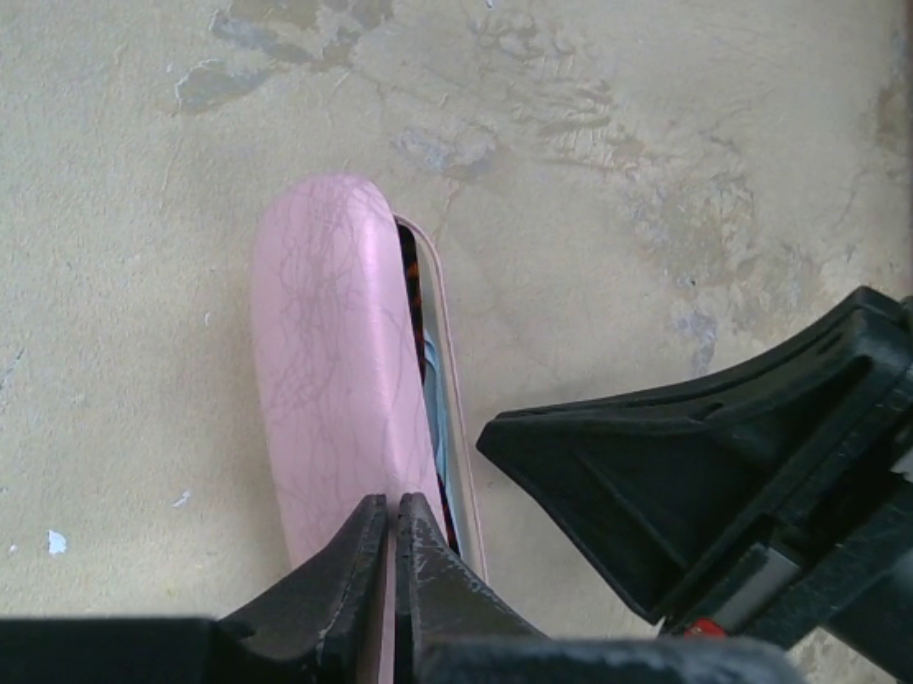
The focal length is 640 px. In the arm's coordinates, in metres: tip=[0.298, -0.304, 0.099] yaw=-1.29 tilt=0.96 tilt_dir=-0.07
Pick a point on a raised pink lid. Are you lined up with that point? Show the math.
Raised pink lid: pixel (331, 346)
Where the gripper would land if it went straight down: (296, 480)
Offset right in the image ≈ -0.012 m (measured in the arm's xy plane; from this camera angle, the point appears right of the landing spot)
Offset up in the image ≈ 0.039 m
Image right, in the arm's axes = (cos(yaw), sin(yaw)) = (cos(-1.29), sin(-1.29)) = (0.277, -0.961)
Image up, in the arm's axes = (-sin(yaw), cos(yaw)) = (0.961, 0.277)
Move = offset right × image right + offset up × image up = -0.012 × (0.277, -0.961) + 0.039 × (0.961, 0.277) = (0.034, 0.022) m
New position = tip + move = (0.298, -0.304) + (0.034, 0.022) = (0.332, -0.282) m
Length of the move = √(0.034² + 0.022²) = 0.040 m
Lined up (within 0.02 m)? 0.040 ≥ 0.02, so no
